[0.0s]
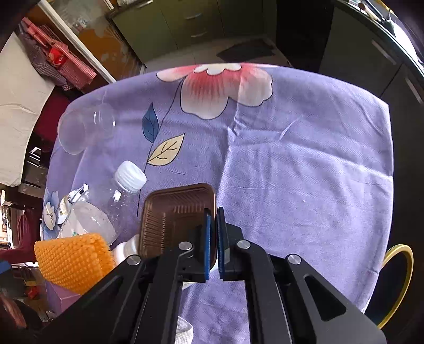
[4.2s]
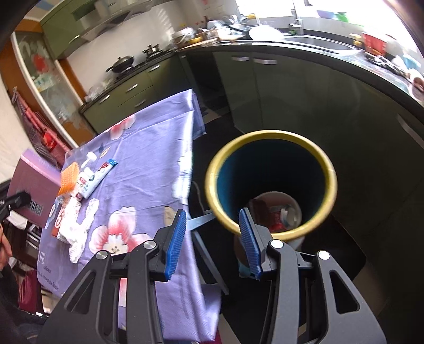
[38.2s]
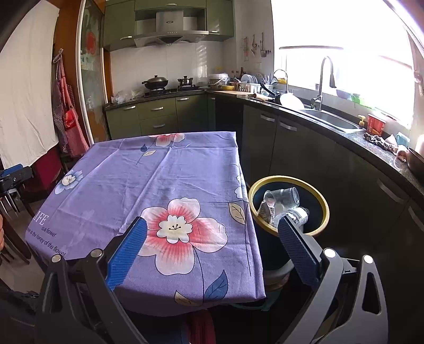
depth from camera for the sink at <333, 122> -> 31.9 inches
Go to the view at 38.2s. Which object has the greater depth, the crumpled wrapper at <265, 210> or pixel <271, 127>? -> Pixel <271, 127>
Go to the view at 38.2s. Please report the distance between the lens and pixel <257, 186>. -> 17.7 inches
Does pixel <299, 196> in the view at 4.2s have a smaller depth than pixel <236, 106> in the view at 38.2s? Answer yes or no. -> Yes
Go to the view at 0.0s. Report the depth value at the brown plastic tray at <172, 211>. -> 5.7 inches
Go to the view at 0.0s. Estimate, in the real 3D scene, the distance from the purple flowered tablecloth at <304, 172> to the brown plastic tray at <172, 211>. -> 5.1 inches
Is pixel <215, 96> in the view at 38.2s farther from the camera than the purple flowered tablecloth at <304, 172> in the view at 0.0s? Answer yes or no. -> Yes
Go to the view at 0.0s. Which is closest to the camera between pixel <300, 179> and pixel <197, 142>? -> Pixel <300, 179>
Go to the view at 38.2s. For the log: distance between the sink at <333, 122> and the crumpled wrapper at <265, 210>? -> 37.3 inches
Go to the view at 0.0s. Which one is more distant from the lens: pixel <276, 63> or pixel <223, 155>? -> Pixel <276, 63>
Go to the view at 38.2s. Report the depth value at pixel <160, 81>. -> 70.1 inches
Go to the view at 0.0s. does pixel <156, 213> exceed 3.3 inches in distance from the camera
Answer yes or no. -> Yes
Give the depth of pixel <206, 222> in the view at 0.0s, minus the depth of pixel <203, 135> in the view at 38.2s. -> -19.8 inches
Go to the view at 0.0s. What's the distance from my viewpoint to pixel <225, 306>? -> 4.7 inches
